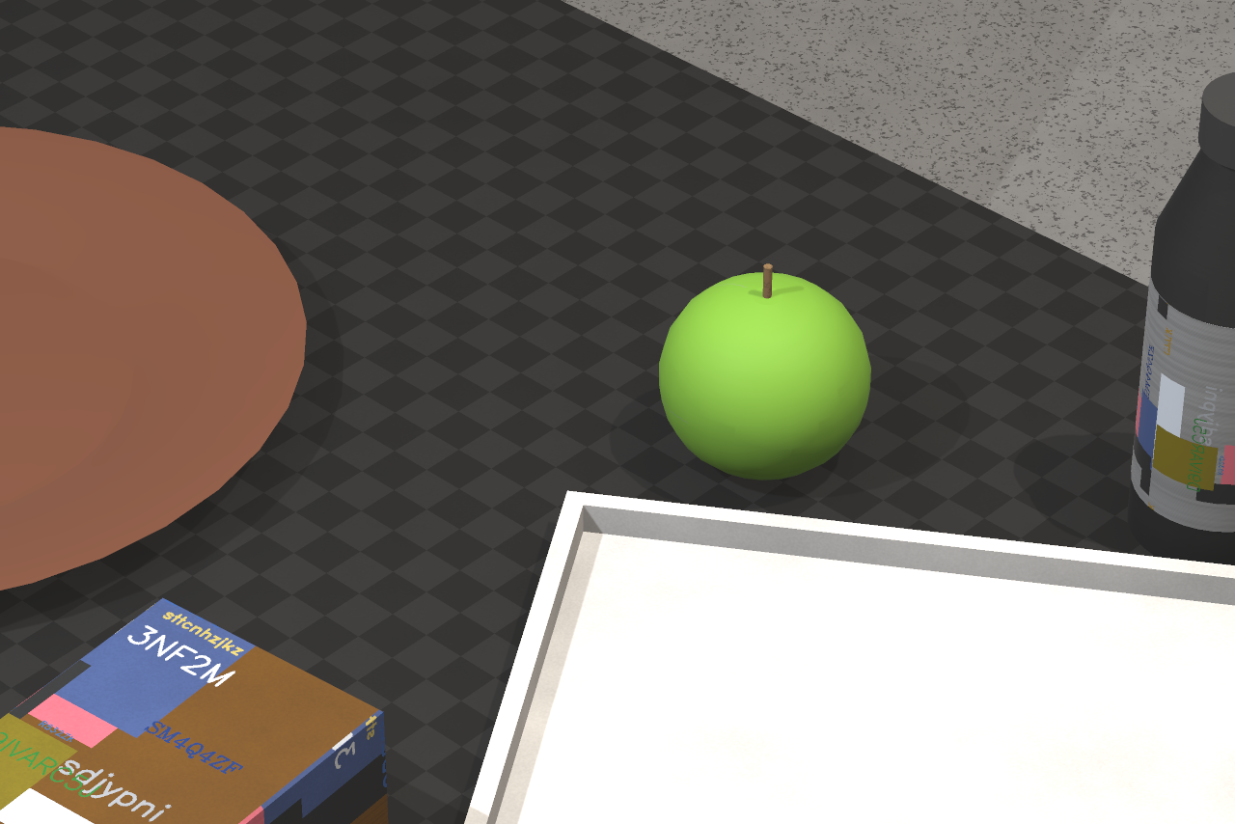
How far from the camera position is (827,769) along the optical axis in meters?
1.078

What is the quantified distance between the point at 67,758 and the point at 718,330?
0.844 ft

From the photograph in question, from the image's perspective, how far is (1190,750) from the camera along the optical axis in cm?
108.5

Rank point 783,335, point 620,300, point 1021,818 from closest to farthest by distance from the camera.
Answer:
point 1021,818 → point 783,335 → point 620,300

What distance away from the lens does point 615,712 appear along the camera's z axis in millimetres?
1096

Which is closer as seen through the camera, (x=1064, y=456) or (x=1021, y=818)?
(x=1021, y=818)

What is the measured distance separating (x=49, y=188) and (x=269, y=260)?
0.279ft

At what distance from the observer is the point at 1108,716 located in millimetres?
1096

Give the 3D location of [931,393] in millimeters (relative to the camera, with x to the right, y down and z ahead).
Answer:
(93, -6, 1217)

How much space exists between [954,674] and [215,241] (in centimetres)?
28.5

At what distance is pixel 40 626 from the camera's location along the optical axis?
1.129 m

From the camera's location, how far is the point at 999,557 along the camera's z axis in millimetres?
1138

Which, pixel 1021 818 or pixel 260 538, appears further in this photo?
pixel 260 538

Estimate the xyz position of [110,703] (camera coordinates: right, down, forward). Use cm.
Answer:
(-12.3, 7.1, 99.7)

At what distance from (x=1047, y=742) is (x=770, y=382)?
0.436 ft

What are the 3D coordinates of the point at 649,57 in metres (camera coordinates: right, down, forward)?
(0.011, -0.118, 1.368)

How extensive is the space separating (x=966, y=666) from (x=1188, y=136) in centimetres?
196.4

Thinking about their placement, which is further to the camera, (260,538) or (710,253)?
(710,253)

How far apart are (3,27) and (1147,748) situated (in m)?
0.505

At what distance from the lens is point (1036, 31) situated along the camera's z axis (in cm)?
314.8

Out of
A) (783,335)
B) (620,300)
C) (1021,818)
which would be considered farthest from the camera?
(620,300)

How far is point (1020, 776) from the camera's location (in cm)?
107.6

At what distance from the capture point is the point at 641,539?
115.6 centimetres
